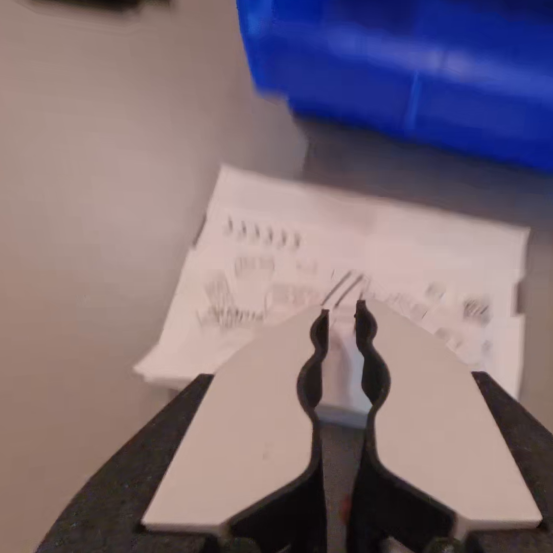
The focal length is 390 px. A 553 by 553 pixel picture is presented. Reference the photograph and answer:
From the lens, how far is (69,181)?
20.2 cm

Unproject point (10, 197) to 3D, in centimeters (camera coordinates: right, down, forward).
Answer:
(-10.9, -3.0, 20.1)

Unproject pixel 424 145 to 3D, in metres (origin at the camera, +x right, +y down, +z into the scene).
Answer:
(0.075, -0.062, 0.195)

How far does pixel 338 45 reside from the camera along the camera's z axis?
152 millimetres

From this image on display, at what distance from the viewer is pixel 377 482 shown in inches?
2.49

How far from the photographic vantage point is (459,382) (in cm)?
8.2

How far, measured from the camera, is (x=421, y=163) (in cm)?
19.1

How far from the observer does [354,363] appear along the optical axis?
0.152 metres

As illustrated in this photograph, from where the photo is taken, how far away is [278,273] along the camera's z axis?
0.170 m

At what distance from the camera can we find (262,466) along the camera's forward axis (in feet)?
0.228

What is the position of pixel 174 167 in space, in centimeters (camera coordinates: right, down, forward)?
(-4.2, -4.6, 20.1)

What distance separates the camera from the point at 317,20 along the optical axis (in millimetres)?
226
